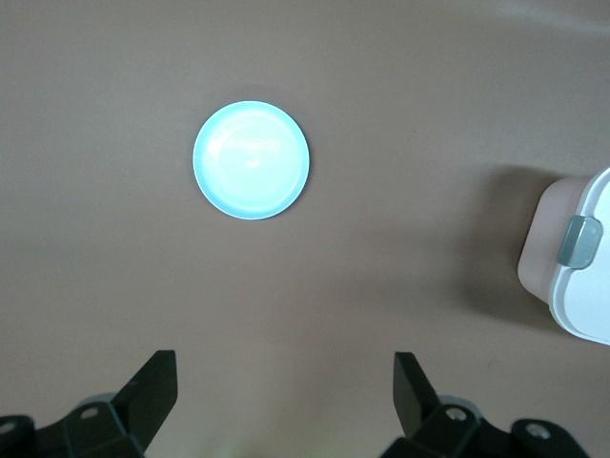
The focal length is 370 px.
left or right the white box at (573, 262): right
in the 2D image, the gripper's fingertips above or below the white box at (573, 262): below
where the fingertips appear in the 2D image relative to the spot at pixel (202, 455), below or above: above
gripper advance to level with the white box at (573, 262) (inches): 11.5
